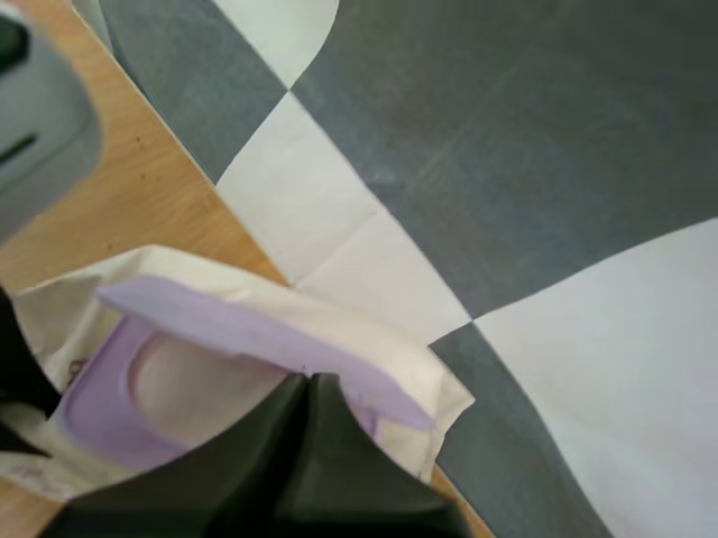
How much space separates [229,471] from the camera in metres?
0.063

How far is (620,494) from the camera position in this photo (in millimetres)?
196

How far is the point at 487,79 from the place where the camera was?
152mm

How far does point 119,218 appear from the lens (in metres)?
0.238

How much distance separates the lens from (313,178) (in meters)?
0.238

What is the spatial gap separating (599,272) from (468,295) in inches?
2.57

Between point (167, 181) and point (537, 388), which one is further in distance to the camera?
point (167, 181)

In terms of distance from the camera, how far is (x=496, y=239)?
7.31 inches

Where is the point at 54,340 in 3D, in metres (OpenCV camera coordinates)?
(-0.128, 0.028, 0.179)

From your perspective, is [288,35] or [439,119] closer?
[439,119]

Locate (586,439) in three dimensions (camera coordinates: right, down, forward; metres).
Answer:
(0.103, 0.077, 0.198)

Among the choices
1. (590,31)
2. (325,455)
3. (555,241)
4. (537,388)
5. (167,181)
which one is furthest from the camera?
(167,181)

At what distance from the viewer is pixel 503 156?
16.4 centimetres

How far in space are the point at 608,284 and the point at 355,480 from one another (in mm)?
137

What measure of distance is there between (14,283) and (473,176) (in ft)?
0.720

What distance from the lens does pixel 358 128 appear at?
0.694 feet

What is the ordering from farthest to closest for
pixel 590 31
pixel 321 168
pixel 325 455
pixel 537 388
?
pixel 321 168, pixel 537 388, pixel 590 31, pixel 325 455

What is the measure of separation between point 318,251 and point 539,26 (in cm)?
16.1

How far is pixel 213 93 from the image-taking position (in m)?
0.249

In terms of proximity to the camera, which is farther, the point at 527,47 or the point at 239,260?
the point at 239,260

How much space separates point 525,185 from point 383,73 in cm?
7.8

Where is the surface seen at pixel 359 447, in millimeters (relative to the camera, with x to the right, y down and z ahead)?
(0, 30, 75)

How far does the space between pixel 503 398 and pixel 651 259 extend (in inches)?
4.37
